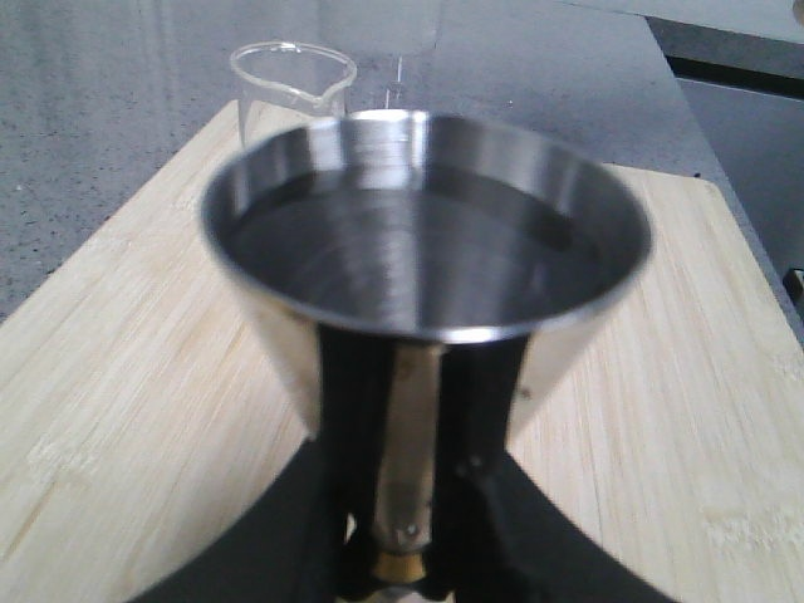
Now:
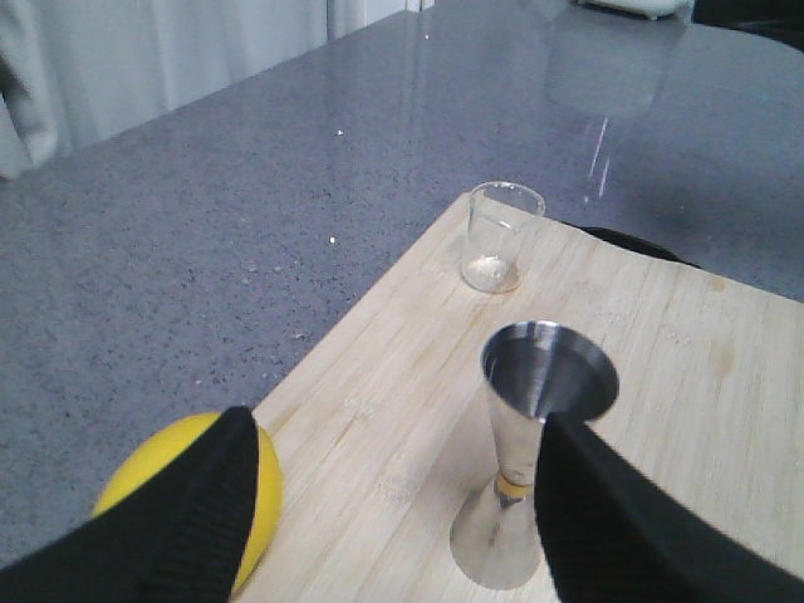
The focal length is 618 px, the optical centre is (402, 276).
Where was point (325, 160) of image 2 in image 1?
[8, 84]
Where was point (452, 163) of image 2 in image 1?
[213, 77]
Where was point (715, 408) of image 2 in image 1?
[648, 318]
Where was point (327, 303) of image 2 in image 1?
[8, 284]
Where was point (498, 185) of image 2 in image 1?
[276, 48]
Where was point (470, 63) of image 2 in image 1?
out of view
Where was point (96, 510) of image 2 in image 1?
out of view
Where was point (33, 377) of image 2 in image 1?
out of view
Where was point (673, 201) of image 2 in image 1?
[500, 96]
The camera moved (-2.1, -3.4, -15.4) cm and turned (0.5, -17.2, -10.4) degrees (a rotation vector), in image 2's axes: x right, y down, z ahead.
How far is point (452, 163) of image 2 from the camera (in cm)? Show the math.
Match in image 1: (213, 77)
Lens distortion: small
Corrected for the turn = (213, 77) rotated by (-0.5, 17.2, 10.4) degrees = (440, 77)
Disparity in y = 77 - 163 = -86 px
Pixels from centre = 77 - 276 = -199 px
Depth = (focal length × move down - pixels from centre × move ahead) / disparity = (618 × (-3.4) - (-199) × (-15.4)) / (-86) = (-2101.2 - 3064.6) / (-86) = -5165.8 / (-86) = 60.1 cm
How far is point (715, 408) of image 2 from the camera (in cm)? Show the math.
Match in image 1: (648, 318)
Lens distortion: small
Corrected for the turn = (648, 318) rotated by (-0.5, 17.2, 10.4) degrees = (884, 403)
Disparity in x = 884 - 715 = 169 px
Pixels from centre = 884 - 402 = 482 px
Depth = (focal length × move right - pixels from centre × move ahead) / disparity = (618 × (-2.1) - 482 × (-15.4)) / 169 = (-1297.8 - (-7422.8)) / 169 = 6125 / 169 = 36.2 cm
